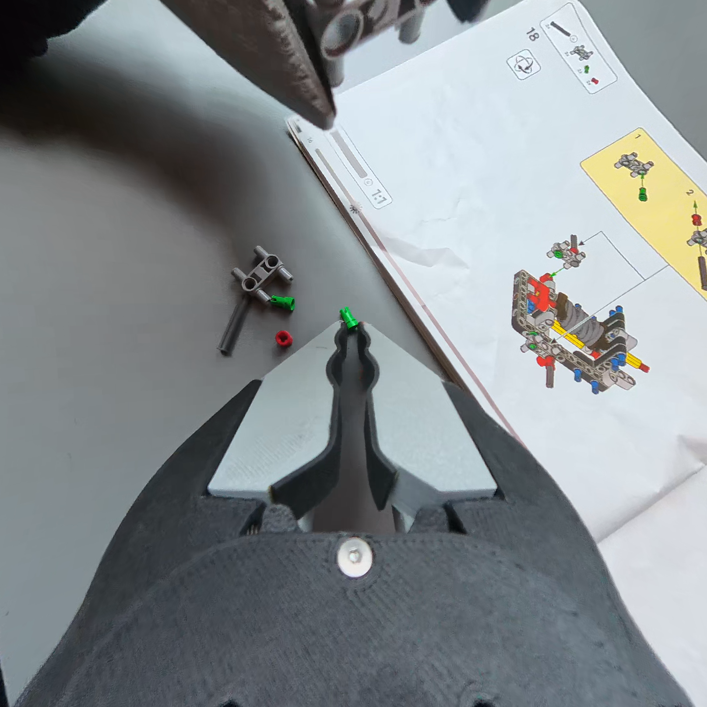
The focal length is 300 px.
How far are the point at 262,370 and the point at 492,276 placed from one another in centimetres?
12.9

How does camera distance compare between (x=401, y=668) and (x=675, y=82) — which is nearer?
(x=401, y=668)

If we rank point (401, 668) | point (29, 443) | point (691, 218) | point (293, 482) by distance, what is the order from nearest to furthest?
point (401, 668) → point (293, 482) → point (29, 443) → point (691, 218)

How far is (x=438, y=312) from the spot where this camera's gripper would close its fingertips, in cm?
4.5

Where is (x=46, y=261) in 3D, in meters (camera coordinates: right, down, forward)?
(-0.157, -0.047, 0.151)

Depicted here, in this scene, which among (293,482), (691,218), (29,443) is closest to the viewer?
(293,482)

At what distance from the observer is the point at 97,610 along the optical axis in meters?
0.047

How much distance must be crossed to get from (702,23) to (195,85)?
1.034 ft

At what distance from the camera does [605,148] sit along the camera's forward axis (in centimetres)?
17.1

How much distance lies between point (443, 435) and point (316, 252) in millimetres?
119

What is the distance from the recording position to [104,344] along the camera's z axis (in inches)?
5.82

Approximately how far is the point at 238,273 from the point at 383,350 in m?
0.088

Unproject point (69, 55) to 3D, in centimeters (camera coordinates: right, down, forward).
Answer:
(-15.8, -16.6, 16.5)

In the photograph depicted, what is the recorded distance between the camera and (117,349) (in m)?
0.148

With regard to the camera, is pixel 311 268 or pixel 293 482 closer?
pixel 293 482

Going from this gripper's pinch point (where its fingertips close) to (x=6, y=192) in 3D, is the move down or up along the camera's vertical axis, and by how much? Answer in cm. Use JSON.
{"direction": "up", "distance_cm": 7.0}

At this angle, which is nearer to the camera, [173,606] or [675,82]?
[173,606]

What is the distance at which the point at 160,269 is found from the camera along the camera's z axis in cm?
15.4

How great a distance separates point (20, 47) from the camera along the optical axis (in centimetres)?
15.2

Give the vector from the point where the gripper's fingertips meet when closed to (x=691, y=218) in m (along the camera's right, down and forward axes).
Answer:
(0.187, -0.060, 0.011)

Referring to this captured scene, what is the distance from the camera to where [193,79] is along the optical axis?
0.167m

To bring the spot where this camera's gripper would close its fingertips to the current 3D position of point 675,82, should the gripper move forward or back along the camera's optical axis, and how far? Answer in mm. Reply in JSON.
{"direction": "forward", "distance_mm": 28}

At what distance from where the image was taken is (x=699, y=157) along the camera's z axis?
172 millimetres

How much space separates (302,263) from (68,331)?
0.121 meters

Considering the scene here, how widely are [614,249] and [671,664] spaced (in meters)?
0.202

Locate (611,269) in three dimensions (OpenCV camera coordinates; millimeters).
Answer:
(138, -45, 159)

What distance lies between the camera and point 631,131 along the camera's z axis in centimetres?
17.3
